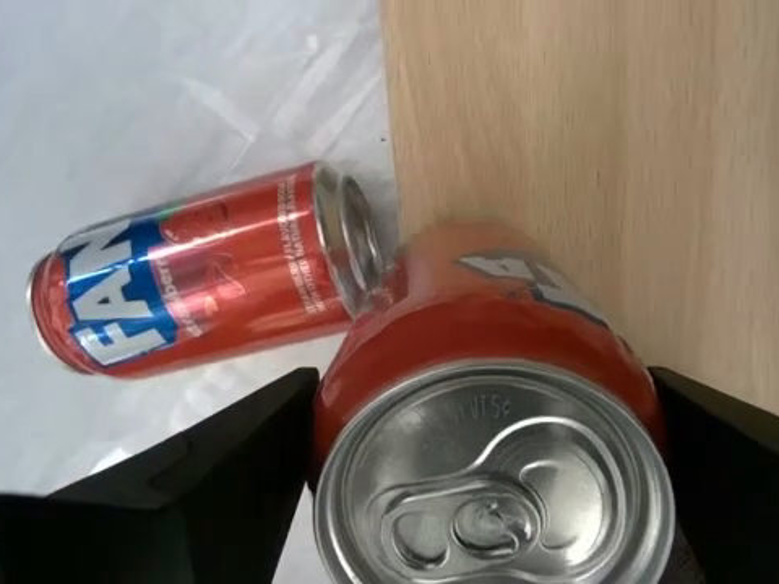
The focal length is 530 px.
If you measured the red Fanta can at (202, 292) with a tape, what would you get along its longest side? 125 mm
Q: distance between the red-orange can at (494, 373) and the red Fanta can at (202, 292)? 133 mm
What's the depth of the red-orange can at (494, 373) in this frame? 77 mm
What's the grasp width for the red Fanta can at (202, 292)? 59 mm
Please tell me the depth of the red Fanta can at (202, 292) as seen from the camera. 178 mm
